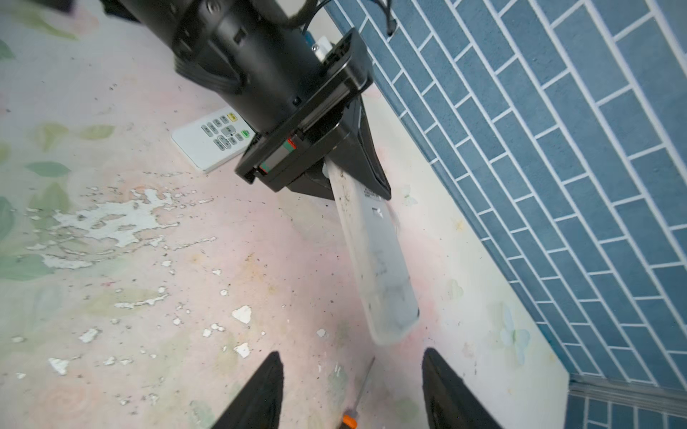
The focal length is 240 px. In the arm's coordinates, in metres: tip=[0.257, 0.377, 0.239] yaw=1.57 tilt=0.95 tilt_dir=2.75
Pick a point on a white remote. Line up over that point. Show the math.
White remote: pixel (215, 137)
Where the gripper would land: (254, 340)
Offset right in the picture: about -0.080 m
Offset up in the picture: about 0.231 m
Picture right, in the arm's axes = (cos(yaw), sin(yaw)) = (cos(1.57), sin(1.57)) = (0.001, 1.000)
Picture up, in the arm's axes = (-sin(yaw), cos(yaw)) = (-1.000, 0.001)
Move = offset right * picture right + offset up * picture up = -0.080 * (0.001, 1.000) + 0.231 * (-1.000, 0.001) = (-0.231, -0.080) m
Target = tip + move = (0.257, 0.377) + (-0.231, -0.080) = (0.026, 0.297) m
Distance to move = sqrt((-0.231)^2 + (-0.080)^2) = 0.244 m
Lined up already (within 0.02 m)? 0.244 >= 0.02, so no
